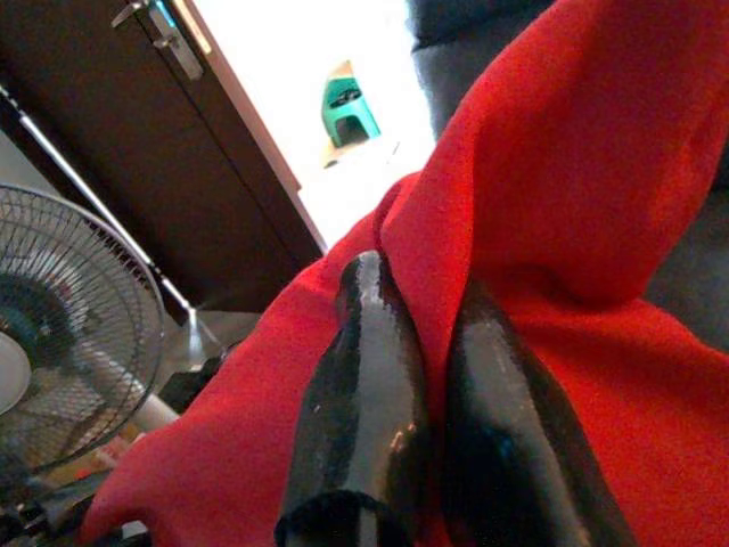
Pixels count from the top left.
How far off is the spot at (575, 105) from whoever took this picture?
(1) 5.0 cm (2) 7.8 cm
=> 2
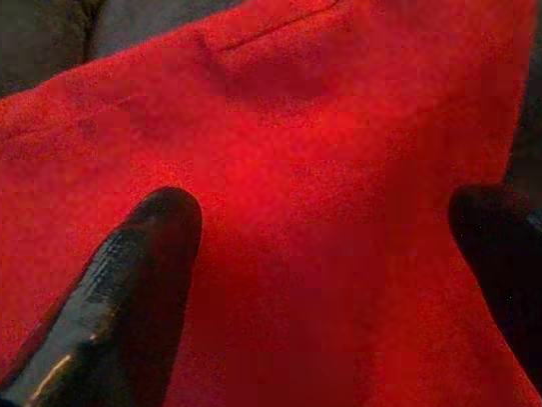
How far off is the red cloth at (309, 218) from whoever took this picture?
(1) 10.7 cm (2) 5.1 cm (3) 22.5 cm
=> 1
